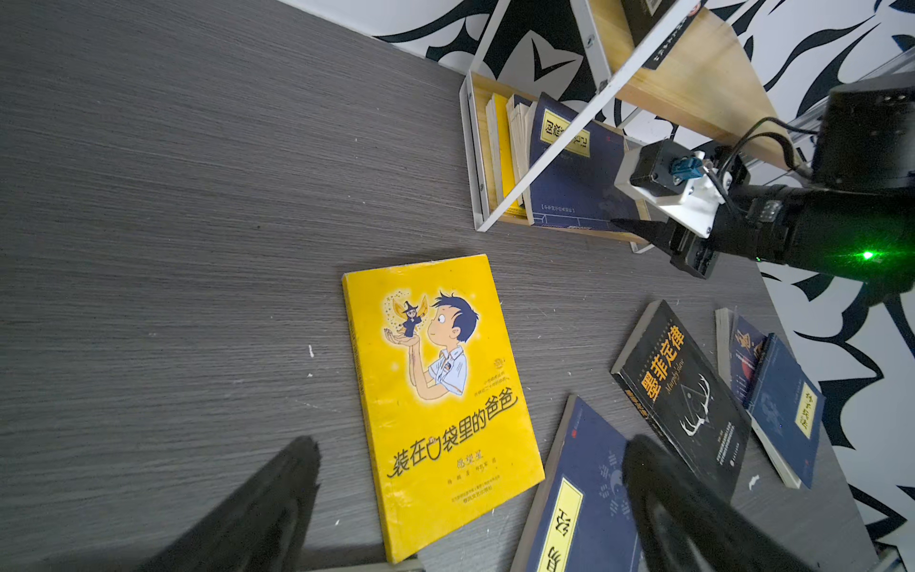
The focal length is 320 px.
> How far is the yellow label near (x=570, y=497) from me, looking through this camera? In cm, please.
31 cm
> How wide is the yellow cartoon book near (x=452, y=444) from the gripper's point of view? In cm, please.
15 cm
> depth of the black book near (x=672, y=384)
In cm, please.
42 cm
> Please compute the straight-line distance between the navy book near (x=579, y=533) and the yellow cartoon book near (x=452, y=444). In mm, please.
154 mm
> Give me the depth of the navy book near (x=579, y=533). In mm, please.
305 mm
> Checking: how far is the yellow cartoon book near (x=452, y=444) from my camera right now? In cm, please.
28 cm
